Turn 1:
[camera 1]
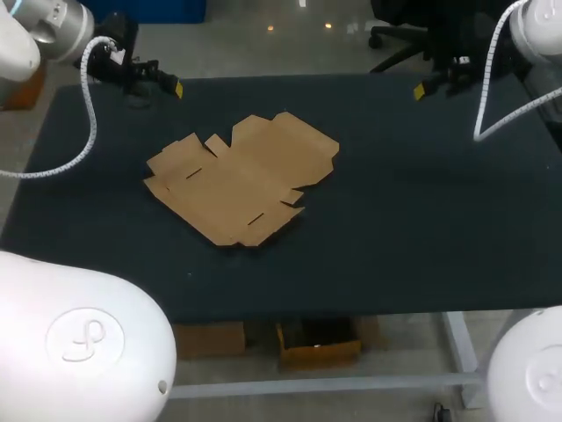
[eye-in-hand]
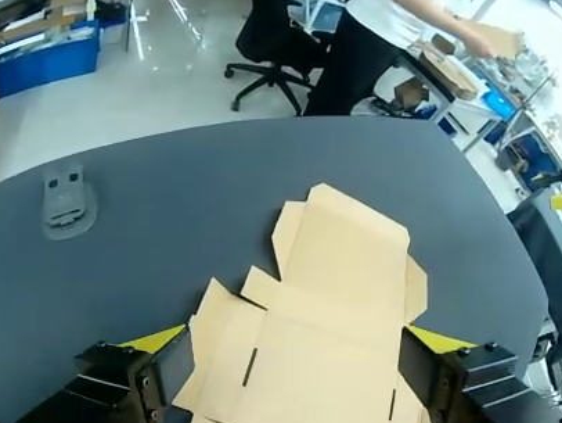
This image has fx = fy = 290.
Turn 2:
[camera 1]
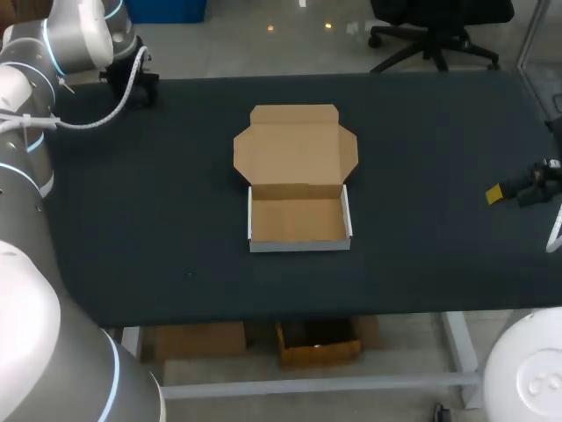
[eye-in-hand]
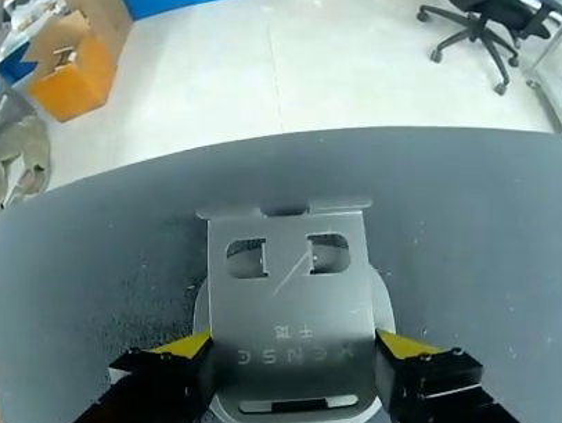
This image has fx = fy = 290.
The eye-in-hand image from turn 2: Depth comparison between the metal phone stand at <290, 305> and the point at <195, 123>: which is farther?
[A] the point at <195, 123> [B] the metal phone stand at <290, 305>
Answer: [A] the point at <195, 123>
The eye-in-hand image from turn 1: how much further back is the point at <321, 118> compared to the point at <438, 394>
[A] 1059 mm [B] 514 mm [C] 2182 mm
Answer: [B] 514 mm
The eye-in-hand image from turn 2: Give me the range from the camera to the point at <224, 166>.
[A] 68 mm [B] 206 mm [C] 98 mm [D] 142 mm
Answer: [D] 142 mm
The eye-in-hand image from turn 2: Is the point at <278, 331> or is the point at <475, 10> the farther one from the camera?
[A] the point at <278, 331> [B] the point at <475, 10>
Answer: [B] the point at <475, 10>
